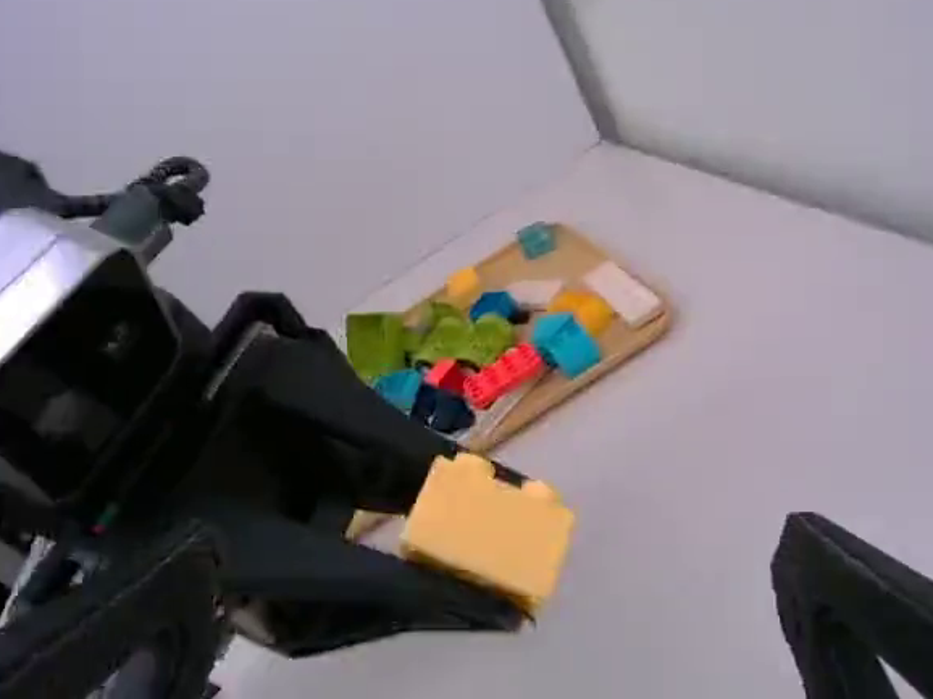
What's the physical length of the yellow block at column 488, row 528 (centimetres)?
around 3.3 cm
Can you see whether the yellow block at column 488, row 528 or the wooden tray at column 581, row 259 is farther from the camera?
the wooden tray
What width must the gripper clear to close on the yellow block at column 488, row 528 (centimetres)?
around 2.1 cm
